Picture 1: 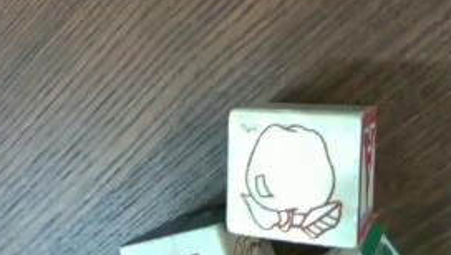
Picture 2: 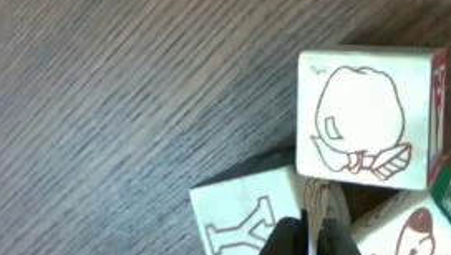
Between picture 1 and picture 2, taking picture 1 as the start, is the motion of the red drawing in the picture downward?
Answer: No.
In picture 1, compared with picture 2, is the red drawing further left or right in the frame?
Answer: Left.
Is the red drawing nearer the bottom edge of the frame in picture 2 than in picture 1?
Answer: No.
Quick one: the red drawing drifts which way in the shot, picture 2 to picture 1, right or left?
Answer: Left.
